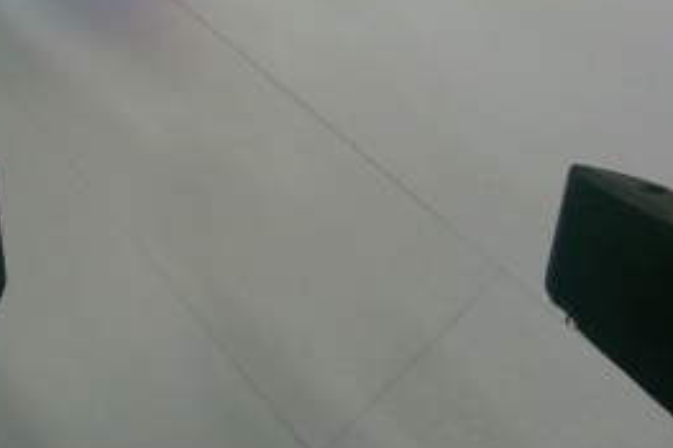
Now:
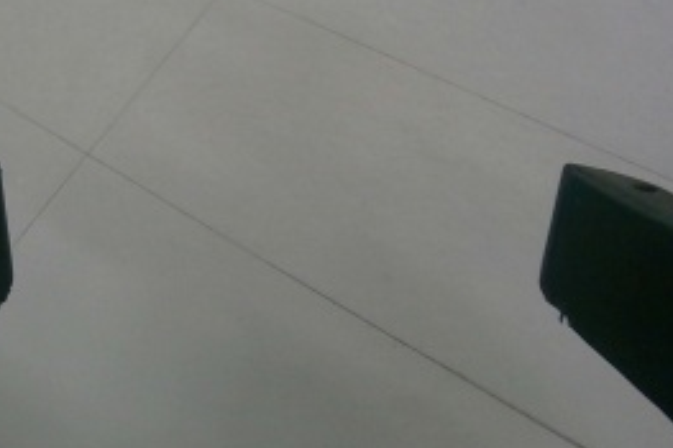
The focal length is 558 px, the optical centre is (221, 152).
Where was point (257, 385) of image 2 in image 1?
out of view
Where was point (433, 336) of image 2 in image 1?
out of view
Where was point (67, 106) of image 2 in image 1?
[298, 379]
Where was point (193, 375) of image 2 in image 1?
out of view
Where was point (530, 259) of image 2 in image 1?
out of view
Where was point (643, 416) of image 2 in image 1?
out of view
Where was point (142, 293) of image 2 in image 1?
out of view
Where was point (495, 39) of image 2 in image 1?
out of view
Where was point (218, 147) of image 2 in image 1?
out of view
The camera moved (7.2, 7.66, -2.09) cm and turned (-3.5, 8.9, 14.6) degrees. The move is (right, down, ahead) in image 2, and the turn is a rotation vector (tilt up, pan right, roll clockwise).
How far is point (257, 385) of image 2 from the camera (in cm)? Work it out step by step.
In image 1: out of view, so can't triangulate
Estimated depth ≈ 16.5 cm
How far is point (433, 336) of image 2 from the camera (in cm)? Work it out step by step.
In image 1: out of view, so can't triangulate
Estimated depth ≈ 16.7 cm
